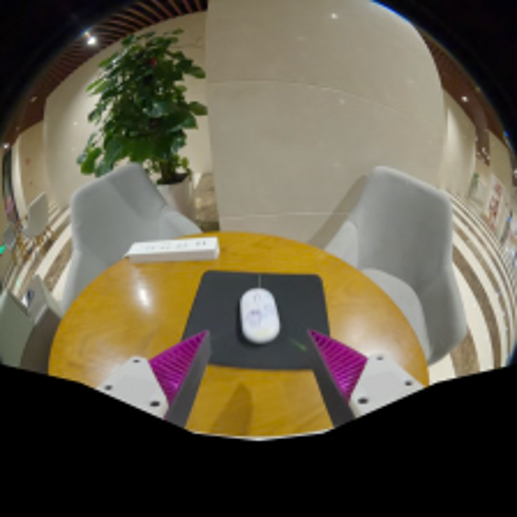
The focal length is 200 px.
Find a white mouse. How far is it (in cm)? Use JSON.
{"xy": [259, 317], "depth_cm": 30.6}
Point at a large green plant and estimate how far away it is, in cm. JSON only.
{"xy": [141, 114], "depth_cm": 83.7}
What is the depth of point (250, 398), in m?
0.23
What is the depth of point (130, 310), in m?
0.34
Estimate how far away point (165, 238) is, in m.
0.92
